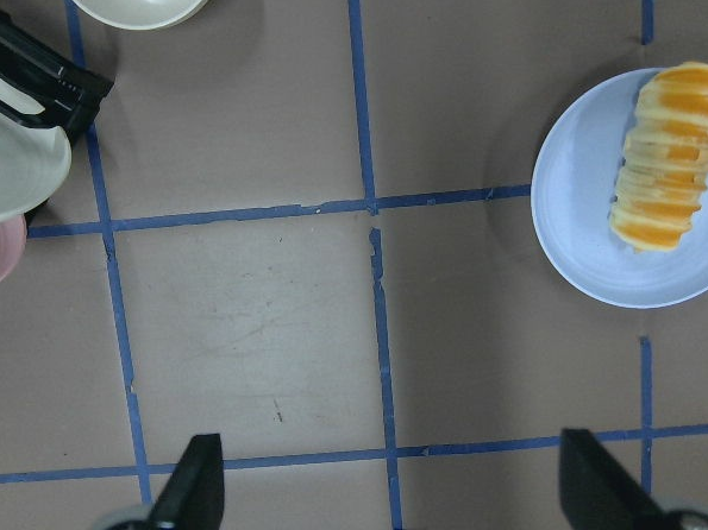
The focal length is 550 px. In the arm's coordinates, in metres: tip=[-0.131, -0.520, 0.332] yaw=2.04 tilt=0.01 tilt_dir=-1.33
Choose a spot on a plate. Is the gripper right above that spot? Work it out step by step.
Plate: at (580, 161)
Where the gripper would land: (364, 268)
Error right in the picture ≈ 0.186 m
Error up in the picture ≈ 0.093 m
Picture right, in the arm's axes = (cos(yaw), sin(yaw)) = (cos(2.04), sin(2.04)) = (-0.452, 0.892)
Picture up, in the arm's axes = (-sin(yaw), cos(yaw)) = (-0.892, -0.452)
Move = error right · picture right + error up · picture up = 0.186 · (-0.452, 0.892) + 0.093 · (-0.892, -0.452) = (-0.167, 0.124) m
New position = tip + move = (-0.131, -0.520) + (-0.167, 0.124) = (-0.298, -0.396) m
Length of the move = √((-0.167)² + 0.124²) = 0.208 m
Lined up (within 0.02 m)? 0.208 ≥ 0.02, so no
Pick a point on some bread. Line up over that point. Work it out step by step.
Bread: at (675, 138)
Where the gripper would land: (364, 268)
Error right in the picture ≈ 0.238 m
Error up in the picture ≈ 0.107 m
Picture right, in the arm's axes = (cos(yaw), sin(yaw)) = (cos(2.04), sin(2.04)) = (-0.452, 0.892)
Picture up, in the arm's axes = (-sin(yaw), cos(yaw)) = (-0.892, -0.452)
Move = error right · picture right + error up · picture up = 0.238 · (-0.452, 0.892) + 0.107 · (-0.892, -0.452) = (-0.203, 0.164) m
New position = tip + move = (-0.131, -0.520) + (-0.203, 0.164) = (-0.334, -0.356) m
Length of the move = √((-0.203)² + 0.164²) = 0.261 m
Lined up before the move (within 0.02 m)? 0.261 ≥ 0.02, so no
